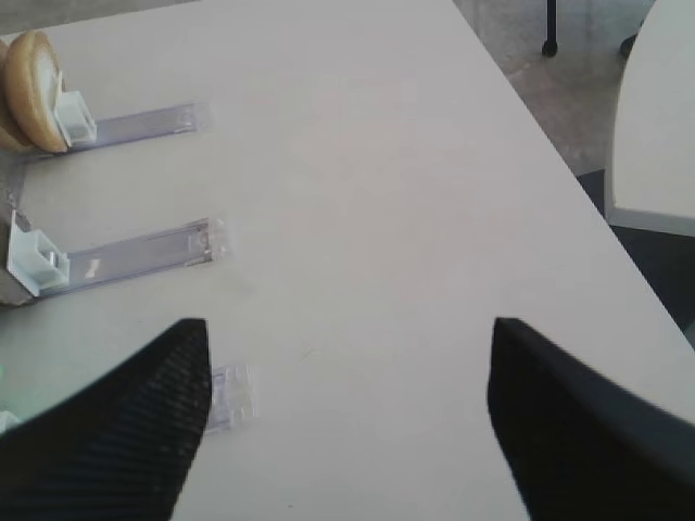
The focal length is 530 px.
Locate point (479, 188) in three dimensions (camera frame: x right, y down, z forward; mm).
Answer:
(103, -44, 424)

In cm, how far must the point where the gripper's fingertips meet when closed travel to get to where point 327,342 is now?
22.8

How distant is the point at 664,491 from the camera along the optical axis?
0.192 ft

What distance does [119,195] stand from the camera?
434 millimetres

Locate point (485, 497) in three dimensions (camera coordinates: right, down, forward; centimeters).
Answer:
(7.3, 13.6, 28.7)

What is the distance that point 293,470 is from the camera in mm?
300

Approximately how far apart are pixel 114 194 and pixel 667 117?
0.538 metres

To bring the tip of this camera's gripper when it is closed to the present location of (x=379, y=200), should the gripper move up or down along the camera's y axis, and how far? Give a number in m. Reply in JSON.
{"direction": "up", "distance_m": 0.060}

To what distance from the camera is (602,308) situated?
0.354 metres

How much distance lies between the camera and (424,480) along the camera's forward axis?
0.294m

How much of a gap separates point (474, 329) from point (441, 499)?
0.107m

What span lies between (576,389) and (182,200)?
388 millimetres

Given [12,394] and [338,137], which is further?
[338,137]

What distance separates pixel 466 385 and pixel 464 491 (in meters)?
0.060

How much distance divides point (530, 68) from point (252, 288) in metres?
1.841

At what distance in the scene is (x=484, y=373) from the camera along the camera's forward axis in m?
0.330

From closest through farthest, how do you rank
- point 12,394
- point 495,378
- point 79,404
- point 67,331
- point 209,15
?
1. point 79,404
2. point 495,378
3. point 12,394
4. point 67,331
5. point 209,15

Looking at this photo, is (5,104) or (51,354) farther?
(5,104)

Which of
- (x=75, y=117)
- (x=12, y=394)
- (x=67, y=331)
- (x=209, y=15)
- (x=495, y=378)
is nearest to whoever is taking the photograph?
(x=495, y=378)

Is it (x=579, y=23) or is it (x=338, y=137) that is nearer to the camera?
(x=338, y=137)

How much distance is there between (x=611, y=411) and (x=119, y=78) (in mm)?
561

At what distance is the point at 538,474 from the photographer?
96 millimetres

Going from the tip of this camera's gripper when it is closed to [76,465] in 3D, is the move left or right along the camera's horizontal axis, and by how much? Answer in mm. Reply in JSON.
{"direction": "left", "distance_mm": 33}

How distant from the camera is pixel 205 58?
0.551m

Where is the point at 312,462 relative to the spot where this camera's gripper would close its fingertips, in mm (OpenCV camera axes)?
(-21, 99, 179)

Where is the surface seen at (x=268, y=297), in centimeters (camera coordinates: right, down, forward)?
(-5.7, 3.8, 36.9)

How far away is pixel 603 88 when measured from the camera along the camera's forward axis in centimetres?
184.6
